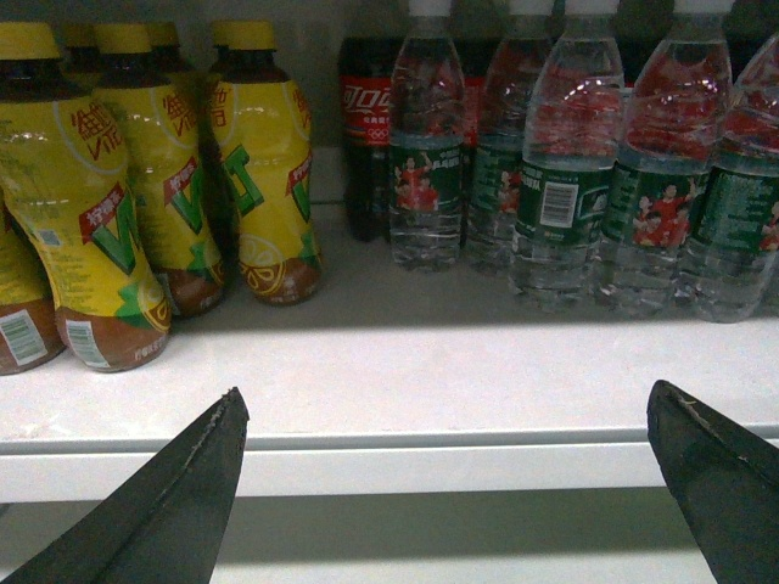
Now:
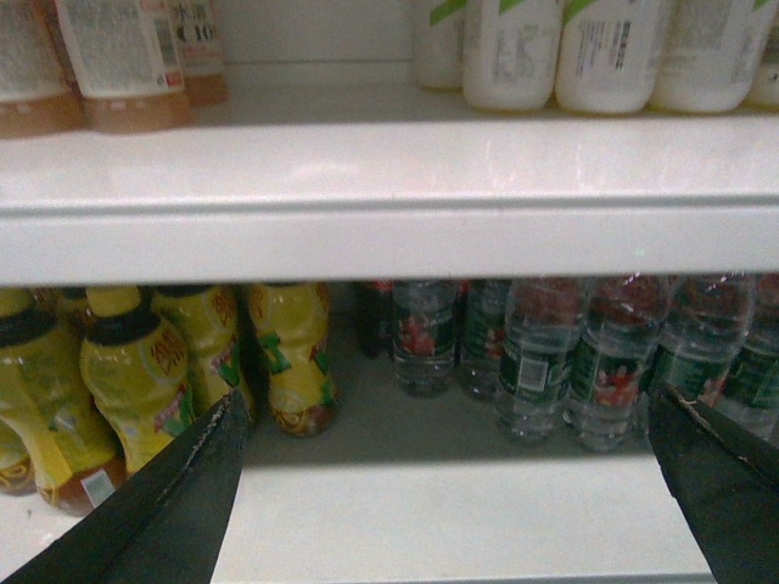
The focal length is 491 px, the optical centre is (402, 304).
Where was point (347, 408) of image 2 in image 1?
[335, 282]
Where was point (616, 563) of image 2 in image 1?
hidden
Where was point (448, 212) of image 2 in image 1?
out of view
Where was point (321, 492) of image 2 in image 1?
[300, 352]
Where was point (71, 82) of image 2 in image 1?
out of view
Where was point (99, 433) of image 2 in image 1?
[19, 262]
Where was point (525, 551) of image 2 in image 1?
[554, 406]
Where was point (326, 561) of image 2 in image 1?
[302, 415]
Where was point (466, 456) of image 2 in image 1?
[477, 322]
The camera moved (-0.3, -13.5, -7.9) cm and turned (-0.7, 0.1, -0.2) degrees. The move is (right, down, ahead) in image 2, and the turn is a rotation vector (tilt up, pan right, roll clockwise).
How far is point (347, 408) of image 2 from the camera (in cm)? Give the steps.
In image 1: (335, 282)
Lens distortion: small
Without the rotation = (335, 282) rotated by (0.7, -0.1, 0.2) degrees = (334, 276)
Shift in y = 276 - 408 = -132 px
Pixels from centre = 276 - 304 = -28 px
Depth = (focal length × move down - pixels from centre × move ahead) / shift = (491 × (-13.5) - (-28) × (-7.9)) / (-132) = (-6628.5 - 221.2) / (-132) = -6849.7 / (-132) = 51.9 cm
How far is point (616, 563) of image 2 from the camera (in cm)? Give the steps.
In image 1: hidden, so can't triangulate
Estimated depth ≈ 37.2 cm
